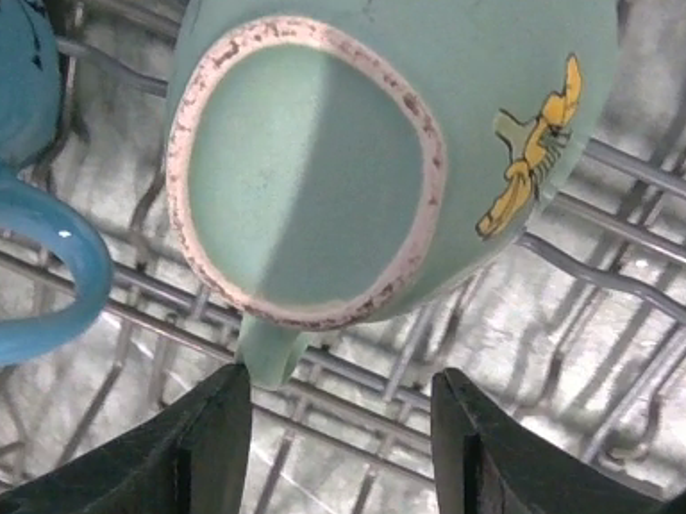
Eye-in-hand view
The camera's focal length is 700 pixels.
Operator: Given the teal mug @ (x=409, y=68) and the spot at (x=636, y=149), return the one farther from the camera.
Robot: spot at (x=636, y=149)
Operator: Estimate the camera's range to the spot at (x=611, y=339). Report lengths in cm. No need to be exact. Leave out the unit.
Robot: 19
Operator: In this picture, how far from the camera is the spot at (x=463, y=397) (cm)? No need to be exact. Leave out the unit.
Robot: 12
Operator: closer one? the spot at (x=560, y=309) / the spot at (x=497, y=0)
Robot: spot at (x=497, y=0)
Operator: What distance separates the teal mug @ (x=409, y=68) from the spot at (x=497, y=0) (cm)? No need to be exact. Leave out the unit.
Robot: 2
Operator: Estimate the distance from the camera to the spot at (x=679, y=268). Report lengths in cm. No need to be exact. Leave out the unit.
Robot: 17
Operator: Please tell me the depth of the spot at (x=367, y=8) as seen from the camera. Report lengths in cm. No need to be exact. Leave out the unit.
Robot: 10
